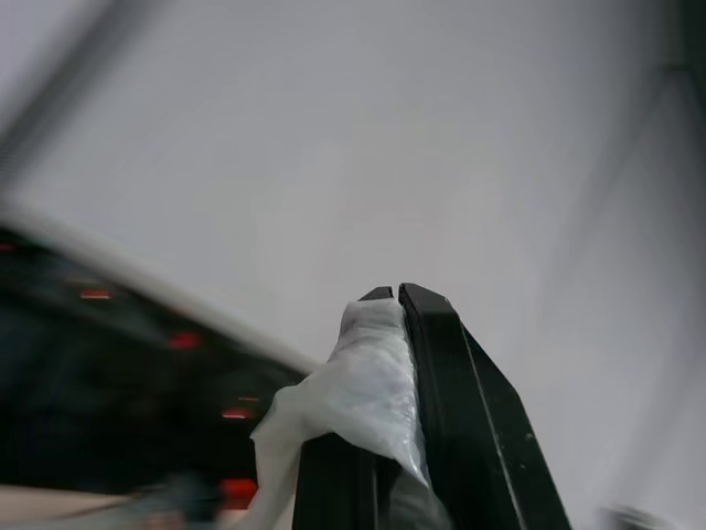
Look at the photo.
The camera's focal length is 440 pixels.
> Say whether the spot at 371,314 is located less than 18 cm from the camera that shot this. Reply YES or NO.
YES.
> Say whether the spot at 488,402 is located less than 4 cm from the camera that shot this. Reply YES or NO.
NO.
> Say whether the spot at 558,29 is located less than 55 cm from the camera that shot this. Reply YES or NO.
NO.
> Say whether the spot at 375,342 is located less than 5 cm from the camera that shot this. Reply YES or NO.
NO.
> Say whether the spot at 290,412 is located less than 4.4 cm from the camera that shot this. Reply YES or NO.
NO.
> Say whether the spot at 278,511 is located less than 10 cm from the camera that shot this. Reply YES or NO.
YES.
